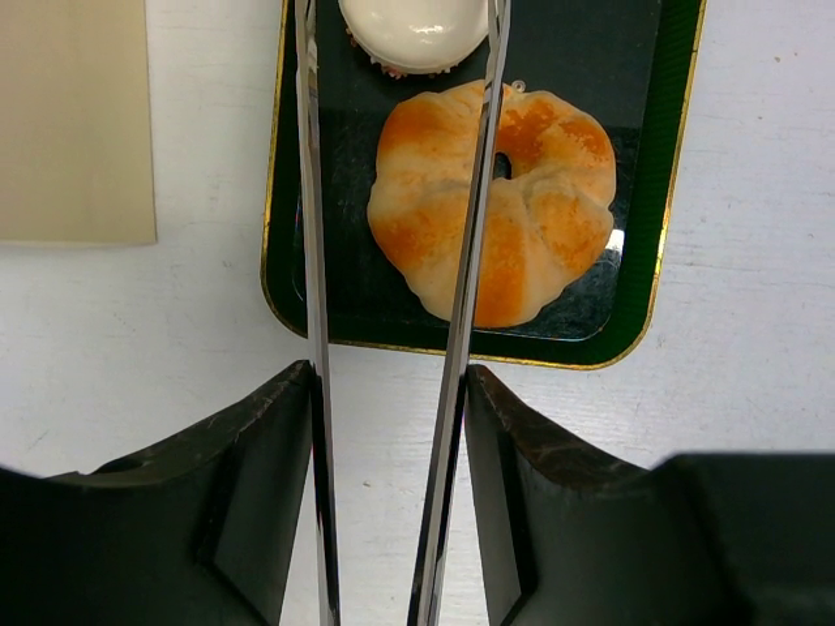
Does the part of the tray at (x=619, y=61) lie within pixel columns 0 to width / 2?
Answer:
No.
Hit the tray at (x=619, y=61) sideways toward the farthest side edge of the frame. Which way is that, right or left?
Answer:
Left.
